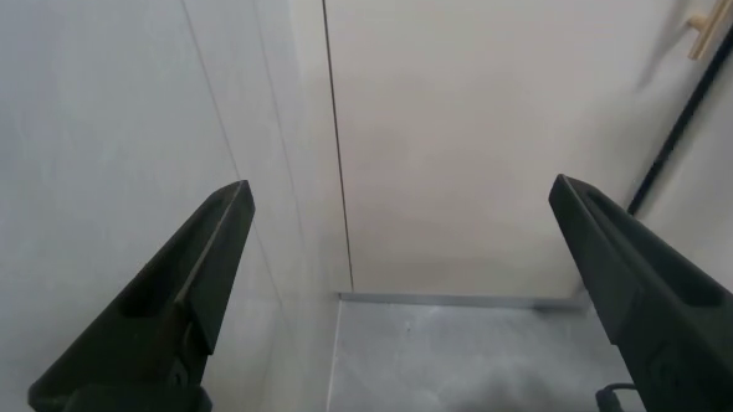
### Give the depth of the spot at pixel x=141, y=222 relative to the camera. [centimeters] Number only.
16.9

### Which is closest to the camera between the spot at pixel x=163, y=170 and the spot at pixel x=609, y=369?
spot at pixel x=163, y=170

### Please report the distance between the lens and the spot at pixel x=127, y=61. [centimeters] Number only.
15.7

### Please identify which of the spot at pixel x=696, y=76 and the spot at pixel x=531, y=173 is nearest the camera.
spot at pixel x=696, y=76

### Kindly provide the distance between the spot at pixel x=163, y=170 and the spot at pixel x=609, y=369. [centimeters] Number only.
81.5

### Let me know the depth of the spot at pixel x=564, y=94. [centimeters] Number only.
43.2

